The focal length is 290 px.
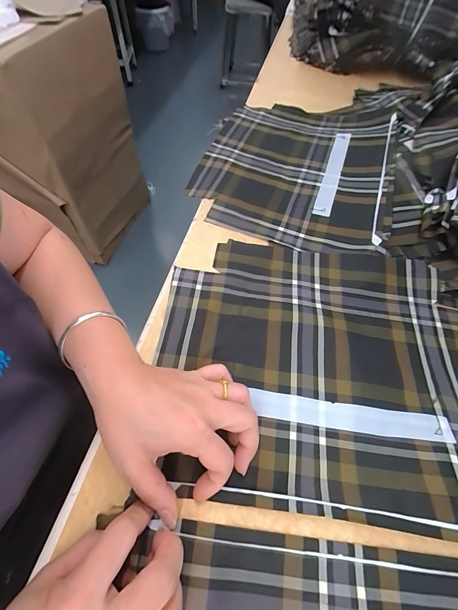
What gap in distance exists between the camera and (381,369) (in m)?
0.29

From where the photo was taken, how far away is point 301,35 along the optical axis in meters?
0.65

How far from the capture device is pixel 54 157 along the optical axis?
0.84 meters

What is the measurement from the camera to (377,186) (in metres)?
0.41

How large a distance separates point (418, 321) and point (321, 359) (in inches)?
5.09

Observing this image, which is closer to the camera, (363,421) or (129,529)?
(129,529)

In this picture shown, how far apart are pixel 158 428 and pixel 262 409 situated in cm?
10.4

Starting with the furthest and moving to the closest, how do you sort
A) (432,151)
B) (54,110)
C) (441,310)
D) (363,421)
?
(54,110)
(432,151)
(441,310)
(363,421)

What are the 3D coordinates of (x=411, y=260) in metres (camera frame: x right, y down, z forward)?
(0.225, -0.055, 0.354)

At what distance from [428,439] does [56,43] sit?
1.17 meters

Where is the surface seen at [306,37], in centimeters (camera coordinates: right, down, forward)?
(16.8, -58.0, 62.3)

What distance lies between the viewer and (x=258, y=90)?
647mm

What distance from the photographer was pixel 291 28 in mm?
747

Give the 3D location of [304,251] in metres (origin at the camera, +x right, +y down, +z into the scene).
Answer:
(0.097, -0.069, 0.370)

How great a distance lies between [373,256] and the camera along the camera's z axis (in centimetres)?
35.5

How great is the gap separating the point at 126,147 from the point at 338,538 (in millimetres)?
1329

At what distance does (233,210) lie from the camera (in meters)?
0.40

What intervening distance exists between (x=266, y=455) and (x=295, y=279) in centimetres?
19.3

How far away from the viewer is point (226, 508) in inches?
9.01

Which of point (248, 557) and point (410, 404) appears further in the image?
point (410, 404)

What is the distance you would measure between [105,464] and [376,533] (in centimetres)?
22.1

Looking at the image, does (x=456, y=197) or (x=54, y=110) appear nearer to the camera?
(x=456, y=197)

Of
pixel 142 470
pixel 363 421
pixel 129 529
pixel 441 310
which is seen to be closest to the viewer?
pixel 129 529
